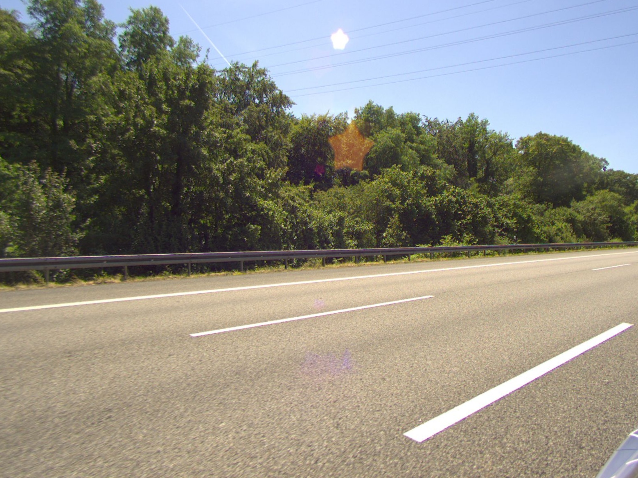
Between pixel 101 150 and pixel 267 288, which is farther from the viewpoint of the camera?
pixel 101 150

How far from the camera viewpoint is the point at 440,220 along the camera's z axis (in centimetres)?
2875

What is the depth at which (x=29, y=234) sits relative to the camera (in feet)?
44.0

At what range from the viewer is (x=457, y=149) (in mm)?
74094

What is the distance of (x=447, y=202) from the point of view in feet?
96.6

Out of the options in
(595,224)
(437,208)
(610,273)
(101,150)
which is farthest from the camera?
(595,224)

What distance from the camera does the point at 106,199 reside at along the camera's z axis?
1563 centimetres

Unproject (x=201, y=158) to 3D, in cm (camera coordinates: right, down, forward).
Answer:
(-486, -323, 1670)

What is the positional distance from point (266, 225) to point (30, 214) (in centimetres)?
916

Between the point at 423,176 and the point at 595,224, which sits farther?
the point at 595,224

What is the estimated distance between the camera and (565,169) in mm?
79784

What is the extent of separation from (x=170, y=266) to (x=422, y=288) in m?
9.32

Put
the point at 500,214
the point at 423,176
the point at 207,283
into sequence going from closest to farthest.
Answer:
the point at 207,283, the point at 423,176, the point at 500,214

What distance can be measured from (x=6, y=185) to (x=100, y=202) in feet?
57.4

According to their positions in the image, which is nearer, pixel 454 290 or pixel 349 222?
pixel 454 290

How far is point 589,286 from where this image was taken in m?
11.0

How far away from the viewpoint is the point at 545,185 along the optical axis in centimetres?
7964

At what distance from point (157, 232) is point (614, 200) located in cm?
6505

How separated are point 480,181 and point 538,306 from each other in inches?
2818

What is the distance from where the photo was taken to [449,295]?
9.41 metres

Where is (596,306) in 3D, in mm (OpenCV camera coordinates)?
(5579, 1309, 8212)

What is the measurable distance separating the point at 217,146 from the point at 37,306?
1268cm

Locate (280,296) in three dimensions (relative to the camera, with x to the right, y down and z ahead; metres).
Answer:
(-0.85, 1.23, 9.06)
